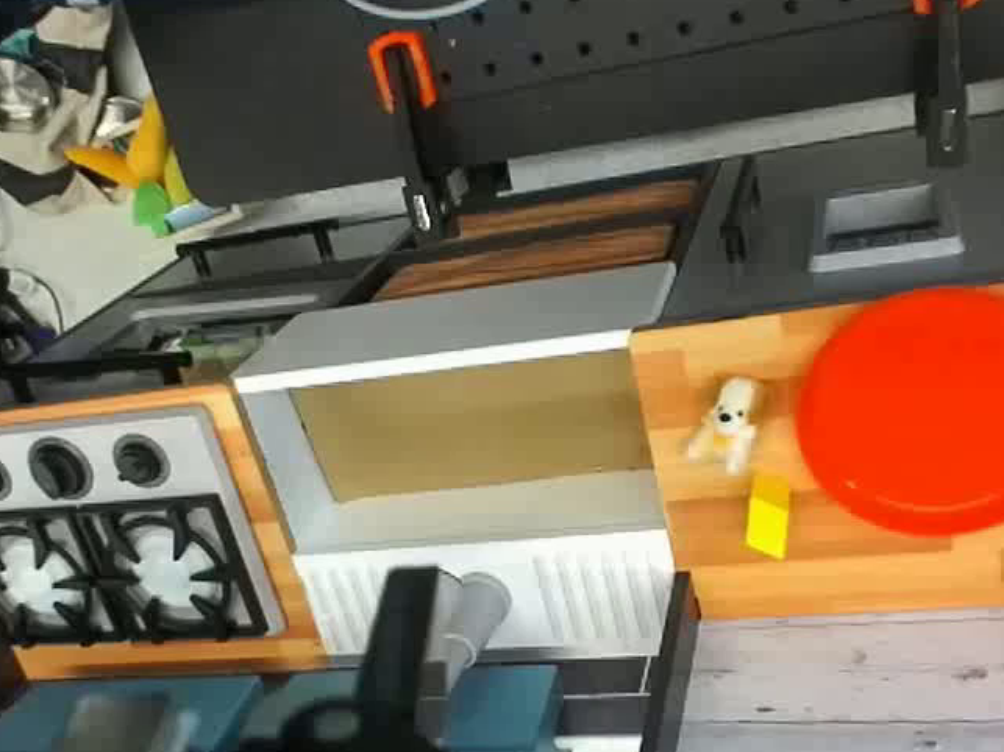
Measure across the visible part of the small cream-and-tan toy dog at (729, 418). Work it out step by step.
Physical size ≈ 6.1 cm
Opposite edges: (716, 459), (744, 378)
Size in pixels = √((744 − 716)² + (459 − 378)²) = 86 px
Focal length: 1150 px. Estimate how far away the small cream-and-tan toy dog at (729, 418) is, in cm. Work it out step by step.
Depth = focal length × physical size ÷ size in pixels = 1150 × 6.1 ÷ 86 = 81.6 cm
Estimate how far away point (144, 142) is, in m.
1.347
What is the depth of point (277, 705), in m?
1.039
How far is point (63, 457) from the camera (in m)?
1.005
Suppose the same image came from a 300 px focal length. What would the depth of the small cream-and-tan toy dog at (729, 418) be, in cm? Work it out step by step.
Depth = focal length × physical size ÷ size in pixels = 300 × 6.1 ÷ 86 = 21.3 cm
